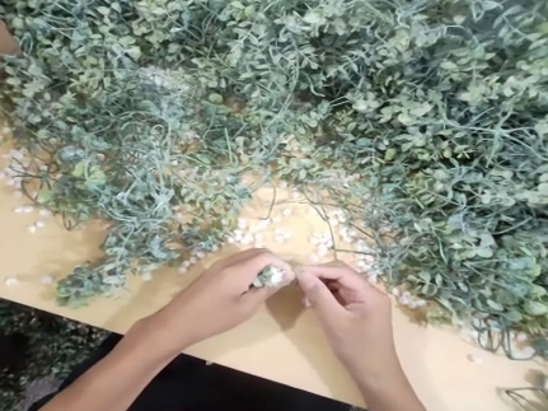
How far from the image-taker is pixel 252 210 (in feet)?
1.518

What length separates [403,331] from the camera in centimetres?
45.9

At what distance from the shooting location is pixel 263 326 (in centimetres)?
42.6

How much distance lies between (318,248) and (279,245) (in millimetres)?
43

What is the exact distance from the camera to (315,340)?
429mm

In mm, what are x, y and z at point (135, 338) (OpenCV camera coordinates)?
(-120, 148, 365)

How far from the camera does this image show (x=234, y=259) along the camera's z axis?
37.3 cm

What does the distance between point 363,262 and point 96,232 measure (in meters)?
0.292

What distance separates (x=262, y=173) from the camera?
0.486 meters

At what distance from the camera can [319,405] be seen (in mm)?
564

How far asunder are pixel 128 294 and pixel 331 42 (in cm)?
42.5

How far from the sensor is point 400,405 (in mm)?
376

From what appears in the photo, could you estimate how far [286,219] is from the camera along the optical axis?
469mm

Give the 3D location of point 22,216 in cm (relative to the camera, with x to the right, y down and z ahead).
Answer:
(-26.6, 1.5, 41.2)

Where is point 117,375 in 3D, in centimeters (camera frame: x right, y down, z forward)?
(-12.5, 17.4, 34.0)

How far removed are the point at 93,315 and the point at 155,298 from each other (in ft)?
0.197

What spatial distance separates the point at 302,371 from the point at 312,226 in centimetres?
18.2
